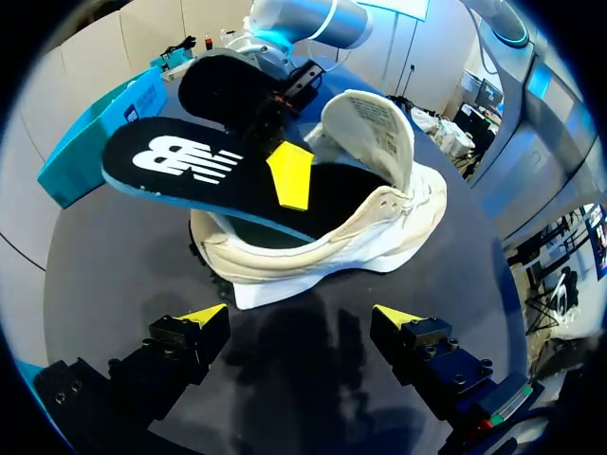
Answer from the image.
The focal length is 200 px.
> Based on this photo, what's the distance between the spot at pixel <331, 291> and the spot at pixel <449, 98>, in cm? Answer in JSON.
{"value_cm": 293}
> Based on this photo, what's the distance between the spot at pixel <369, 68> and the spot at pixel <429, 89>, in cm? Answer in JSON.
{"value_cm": 81}
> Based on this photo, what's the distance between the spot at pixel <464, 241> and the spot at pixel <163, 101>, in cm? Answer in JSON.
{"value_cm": 80}
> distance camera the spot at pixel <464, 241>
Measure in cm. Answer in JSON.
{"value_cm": 23}
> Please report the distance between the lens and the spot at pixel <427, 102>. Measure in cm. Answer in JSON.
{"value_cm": 175}
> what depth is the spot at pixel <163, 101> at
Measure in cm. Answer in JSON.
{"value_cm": 40}
